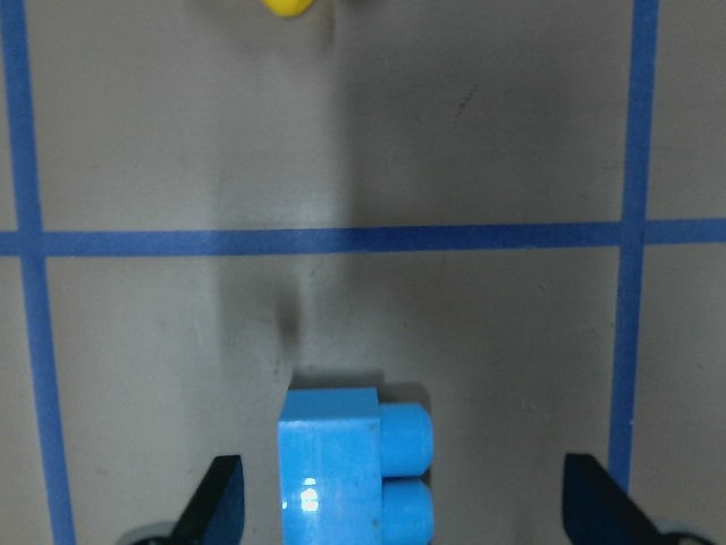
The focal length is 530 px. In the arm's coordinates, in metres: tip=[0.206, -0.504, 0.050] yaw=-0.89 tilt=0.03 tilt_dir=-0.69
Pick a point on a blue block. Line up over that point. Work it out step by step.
Blue block: pixel (344, 442)
Where the gripper would land: (396, 414)
Gap right in the image ~ -0.020 m
Gap up in the image ~ -0.007 m
Image right, in the arm's axes = (cos(yaw), sin(yaw)) = (cos(-0.89), sin(-0.89)) = (0.629, -0.777)
Image up, in the arm's axes = (-sin(yaw), cos(yaw)) = (0.777, 0.629)
Move = gap right * image right + gap up * image up = -0.020 * (0.629, -0.777) + (-0.007) * (0.777, 0.629) = (-0.018, 0.011) m
Target = tip + move = (0.206, -0.504) + (-0.018, 0.011) = (0.188, -0.493) m
Length of the move = sqrt((-0.018)**2 + 0.011**2) = 0.021 m
Lined up already (within 0.02 m)? 0.021 >= 0.02, so no
